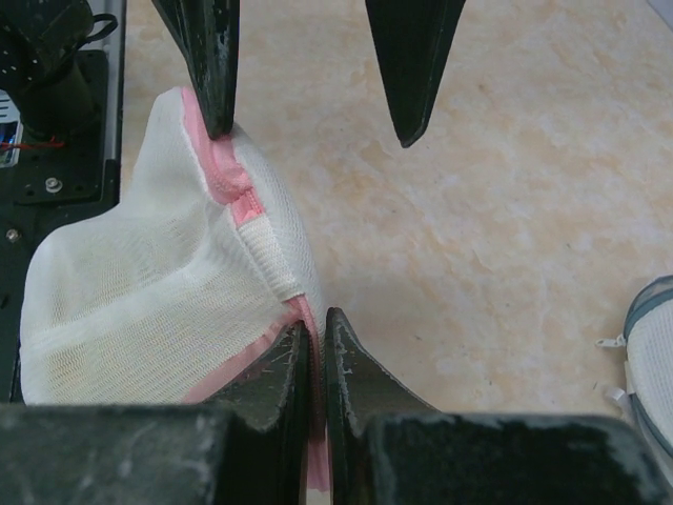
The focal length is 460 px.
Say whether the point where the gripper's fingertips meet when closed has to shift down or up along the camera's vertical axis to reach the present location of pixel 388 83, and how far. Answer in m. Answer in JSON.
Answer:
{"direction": "up", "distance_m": 0.080}

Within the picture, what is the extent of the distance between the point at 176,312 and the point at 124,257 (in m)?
0.036

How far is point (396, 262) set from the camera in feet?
1.303

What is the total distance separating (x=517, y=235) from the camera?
1.387 ft

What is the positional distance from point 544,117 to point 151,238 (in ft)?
1.562

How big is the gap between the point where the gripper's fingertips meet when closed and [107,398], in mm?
78

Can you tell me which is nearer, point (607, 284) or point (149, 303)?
point (149, 303)

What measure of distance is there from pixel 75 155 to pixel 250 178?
0.366 metres

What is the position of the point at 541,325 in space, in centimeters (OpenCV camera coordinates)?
(17.0, 6.1, 37.9)

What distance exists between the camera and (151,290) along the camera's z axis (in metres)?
0.159

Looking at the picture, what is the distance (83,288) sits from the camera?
0.169 meters

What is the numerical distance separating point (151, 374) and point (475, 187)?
1.220 ft

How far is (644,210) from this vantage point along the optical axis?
0.452m

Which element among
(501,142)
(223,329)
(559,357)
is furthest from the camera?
(501,142)

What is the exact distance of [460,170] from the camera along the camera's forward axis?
0.456 metres

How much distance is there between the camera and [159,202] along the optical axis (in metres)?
0.171

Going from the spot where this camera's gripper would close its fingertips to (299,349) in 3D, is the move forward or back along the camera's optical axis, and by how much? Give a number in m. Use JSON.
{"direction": "back", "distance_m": 0.044}

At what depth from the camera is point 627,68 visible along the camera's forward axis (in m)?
0.566

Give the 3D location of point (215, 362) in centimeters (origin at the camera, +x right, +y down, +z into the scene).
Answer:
(-3.9, 3.5, 14.5)

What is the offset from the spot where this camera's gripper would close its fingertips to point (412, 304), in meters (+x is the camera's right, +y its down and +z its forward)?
(0.068, 0.022, 0.229)

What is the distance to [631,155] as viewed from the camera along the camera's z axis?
0.490 metres

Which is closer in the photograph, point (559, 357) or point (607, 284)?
point (559, 357)

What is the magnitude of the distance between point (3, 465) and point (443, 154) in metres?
0.470

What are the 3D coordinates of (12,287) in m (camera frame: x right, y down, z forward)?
(-0.253, 0.027, 0.348)

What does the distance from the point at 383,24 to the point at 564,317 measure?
0.317 meters

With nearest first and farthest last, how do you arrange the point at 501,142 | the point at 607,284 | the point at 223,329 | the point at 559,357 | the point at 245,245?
the point at 245,245 → the point at 223,329 → the point at 559,357 → the point at 607,284 → the point at 501,142

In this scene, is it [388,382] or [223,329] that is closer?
[388,382]
